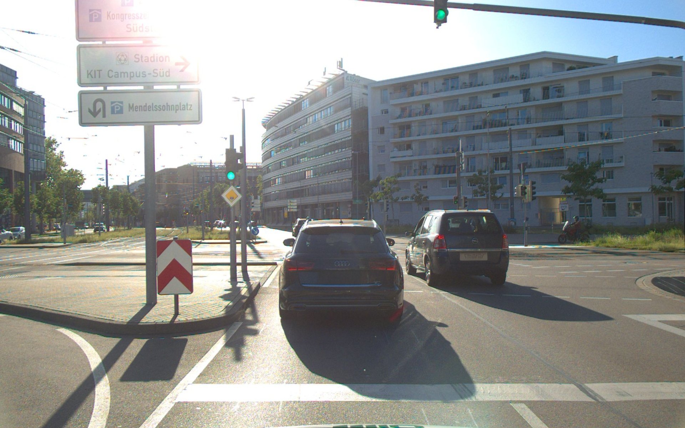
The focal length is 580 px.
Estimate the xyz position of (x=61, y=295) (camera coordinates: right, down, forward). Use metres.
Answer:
(-5.66, 1.59, 11.38)

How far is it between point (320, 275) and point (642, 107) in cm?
7072

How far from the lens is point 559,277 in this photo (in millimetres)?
13820

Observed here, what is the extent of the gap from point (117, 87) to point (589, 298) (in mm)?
8997

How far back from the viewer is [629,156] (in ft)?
225

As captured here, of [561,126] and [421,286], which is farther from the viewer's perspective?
[561,126]

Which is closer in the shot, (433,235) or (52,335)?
(52,335)

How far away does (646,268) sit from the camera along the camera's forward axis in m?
15.4

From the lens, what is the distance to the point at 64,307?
977 centimetres

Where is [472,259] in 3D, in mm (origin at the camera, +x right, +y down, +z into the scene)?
(2528, 958, 11749)

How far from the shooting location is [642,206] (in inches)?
2688

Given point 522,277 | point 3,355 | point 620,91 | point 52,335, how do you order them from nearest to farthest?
point 3,355, point 52,335, point 522,277, point 620,91

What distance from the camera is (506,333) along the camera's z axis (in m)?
7.50

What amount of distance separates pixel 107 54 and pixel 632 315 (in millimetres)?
9124

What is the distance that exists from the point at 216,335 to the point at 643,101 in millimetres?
71680

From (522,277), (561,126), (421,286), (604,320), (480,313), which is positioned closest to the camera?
(604,320)

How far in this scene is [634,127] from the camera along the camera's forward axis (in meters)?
68.3

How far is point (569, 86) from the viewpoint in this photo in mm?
73730

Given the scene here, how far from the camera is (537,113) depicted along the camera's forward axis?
7578cm

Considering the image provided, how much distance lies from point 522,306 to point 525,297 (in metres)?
1.03

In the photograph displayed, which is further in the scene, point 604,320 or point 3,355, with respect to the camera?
point 604,320

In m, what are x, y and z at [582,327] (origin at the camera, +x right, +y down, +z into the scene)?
(3.19, 1.52, 7.84)

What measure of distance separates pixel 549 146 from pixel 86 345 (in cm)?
7300
